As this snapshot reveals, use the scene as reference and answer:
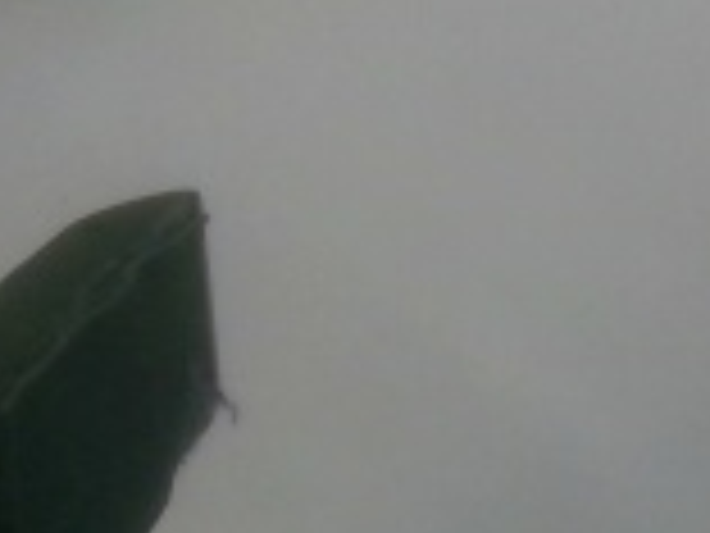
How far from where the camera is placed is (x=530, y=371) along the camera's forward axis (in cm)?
20.8

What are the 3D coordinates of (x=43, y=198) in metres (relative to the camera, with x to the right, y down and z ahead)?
(-0.079, -0.018, 0.270)

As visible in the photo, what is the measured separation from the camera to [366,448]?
0.20 metres

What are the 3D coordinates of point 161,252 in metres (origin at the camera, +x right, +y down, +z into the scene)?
(-0.016, -0.001, 0.088)

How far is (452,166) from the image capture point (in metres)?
0.26

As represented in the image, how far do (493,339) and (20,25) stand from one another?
0.677 feet

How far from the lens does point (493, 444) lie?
0.20 meters

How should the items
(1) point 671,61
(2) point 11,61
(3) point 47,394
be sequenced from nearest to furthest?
(3) point 47,394
(1) point 671,61
(2) point 11,61

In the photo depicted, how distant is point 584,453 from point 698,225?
0.07 metres

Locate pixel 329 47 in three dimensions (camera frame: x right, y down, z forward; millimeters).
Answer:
(-7, -67, 303)

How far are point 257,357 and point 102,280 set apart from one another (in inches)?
5.53

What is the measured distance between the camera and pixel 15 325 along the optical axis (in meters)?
0.08

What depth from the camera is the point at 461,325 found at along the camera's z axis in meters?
0.22

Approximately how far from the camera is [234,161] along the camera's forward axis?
10.63 inches

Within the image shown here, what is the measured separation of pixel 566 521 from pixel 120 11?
230mm

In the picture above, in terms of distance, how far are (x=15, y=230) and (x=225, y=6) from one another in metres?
0.11

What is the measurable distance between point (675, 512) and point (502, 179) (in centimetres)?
10.0

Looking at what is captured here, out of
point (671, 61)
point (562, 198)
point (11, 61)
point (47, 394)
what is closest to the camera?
point (47, 394)

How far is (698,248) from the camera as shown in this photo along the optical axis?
8.81 inches

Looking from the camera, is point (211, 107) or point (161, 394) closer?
point (161, 394)

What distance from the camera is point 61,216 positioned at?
10.35 inches

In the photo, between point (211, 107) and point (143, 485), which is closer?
point (143, 485)

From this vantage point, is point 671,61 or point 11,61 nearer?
point 671,61
